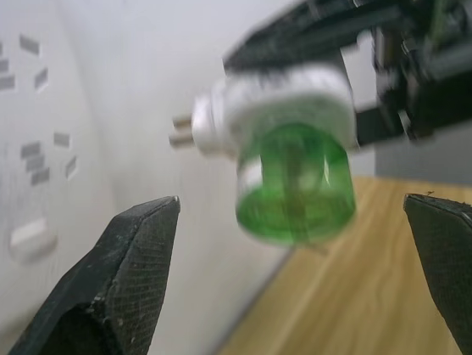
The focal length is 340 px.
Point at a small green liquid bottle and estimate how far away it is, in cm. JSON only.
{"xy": [296, 189], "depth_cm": 11.6}
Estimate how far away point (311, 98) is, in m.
0.12
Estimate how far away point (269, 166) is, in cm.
11.9
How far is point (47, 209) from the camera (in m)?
0.16
